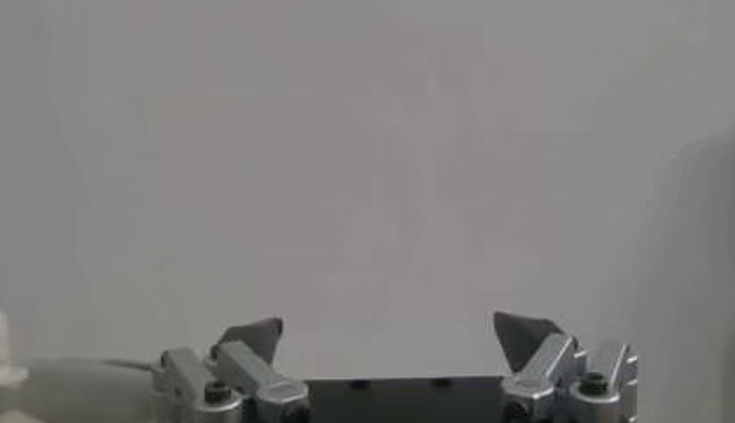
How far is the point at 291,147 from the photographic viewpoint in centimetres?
66.1

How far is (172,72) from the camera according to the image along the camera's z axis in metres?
0.654

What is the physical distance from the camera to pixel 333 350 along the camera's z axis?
662 mm

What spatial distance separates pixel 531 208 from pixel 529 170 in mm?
45

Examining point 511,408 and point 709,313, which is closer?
point 511,408

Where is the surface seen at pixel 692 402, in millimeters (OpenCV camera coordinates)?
(383, 226, 677)

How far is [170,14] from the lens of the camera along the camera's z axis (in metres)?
0.655

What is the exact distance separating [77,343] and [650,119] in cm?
70.5

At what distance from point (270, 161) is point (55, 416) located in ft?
1.078

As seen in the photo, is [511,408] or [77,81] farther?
[77,81]

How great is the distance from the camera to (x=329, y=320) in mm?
662

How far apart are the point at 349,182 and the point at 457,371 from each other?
249 millimetres

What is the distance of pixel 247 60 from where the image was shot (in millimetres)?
660

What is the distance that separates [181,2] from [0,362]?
453mm

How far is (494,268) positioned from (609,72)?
0.272 metres

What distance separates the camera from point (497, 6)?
676 millimetres

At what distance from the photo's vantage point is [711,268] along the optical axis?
26.80 inches

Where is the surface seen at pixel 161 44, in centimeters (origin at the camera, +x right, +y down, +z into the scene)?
(-23.2, -18.9, 65.4)

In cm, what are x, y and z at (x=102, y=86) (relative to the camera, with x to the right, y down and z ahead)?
(-29.6, -14.0, 64.9)

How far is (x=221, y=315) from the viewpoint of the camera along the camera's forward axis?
65.6cm
